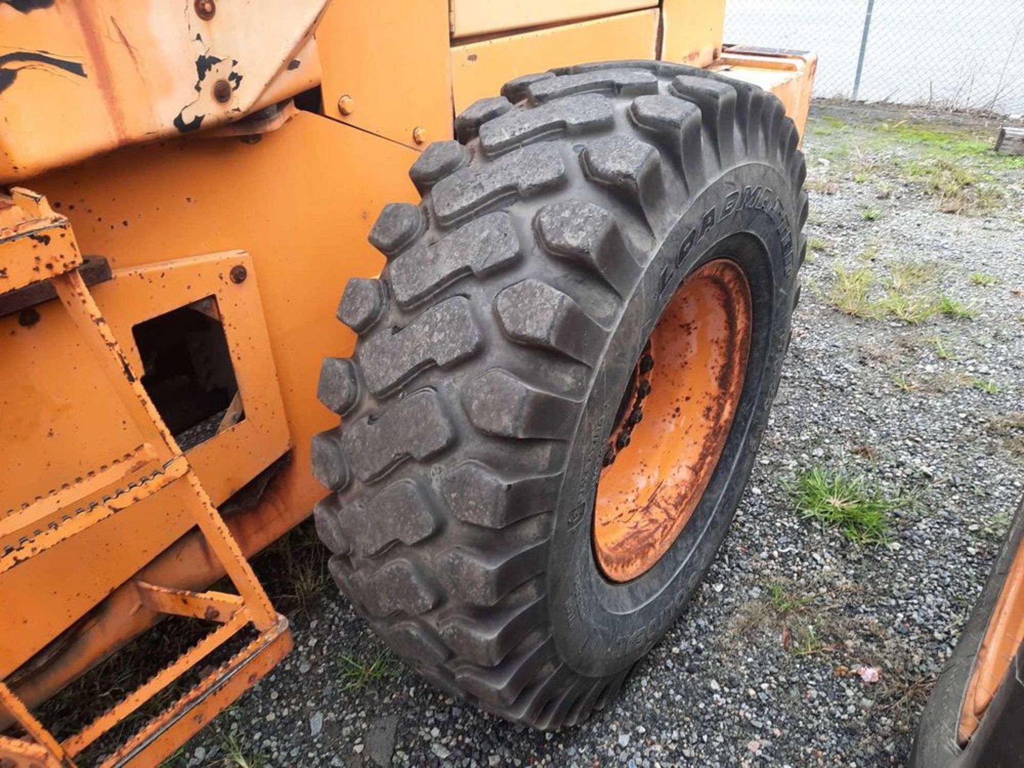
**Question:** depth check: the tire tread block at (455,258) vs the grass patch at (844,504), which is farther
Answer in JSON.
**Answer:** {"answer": "grass patch"}

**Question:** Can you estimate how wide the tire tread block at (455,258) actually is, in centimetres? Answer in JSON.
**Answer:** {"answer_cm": 6.9}

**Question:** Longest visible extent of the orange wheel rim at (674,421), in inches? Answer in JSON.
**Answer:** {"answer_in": 29.6}

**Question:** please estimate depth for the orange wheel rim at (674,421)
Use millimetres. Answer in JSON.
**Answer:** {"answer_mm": 2615}

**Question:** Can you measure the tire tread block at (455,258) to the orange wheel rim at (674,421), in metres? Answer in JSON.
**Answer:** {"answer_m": 0.913}

